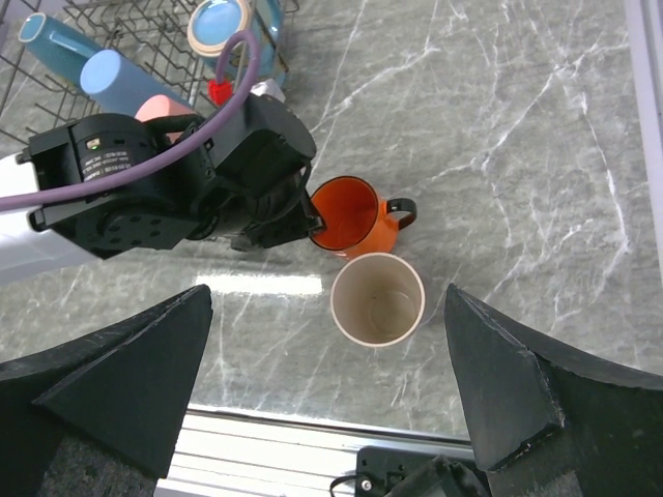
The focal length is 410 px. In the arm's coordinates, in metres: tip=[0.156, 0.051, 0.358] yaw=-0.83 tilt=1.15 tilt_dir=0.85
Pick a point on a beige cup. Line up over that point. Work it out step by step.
Beige cup: pixel (377, 298)
Spot straight below the gripper: (410, 338)
Error right in the picture ≈ -0.037 m
Error up in the picture ≈ 0.047 m
Picture right, in the arm's axes = (cos(yaw), sin(yaw)) = (cos(-0.83), sin(-0.83)) = (0.675, -0.738)
Picture up, in the arm's axes = (-sin(yaw), cos(yaw)) = (0.738, 0.675)
Move = error right × picture right + error up × picture up = -0.037 × (0.675, -0.738) + 0.047 × (0.738, 0.675) = (0.010, 0.059) m
Goal = tip + move = (0.156, 0.051) + (0.010, 0.059) = (0.166, 0.110) m
Distance to move = √(0.010² + 0.059²) = 0.060 m
Lined up before moving (within 0.02 m)? 0.060 ≥ 0.02, so no
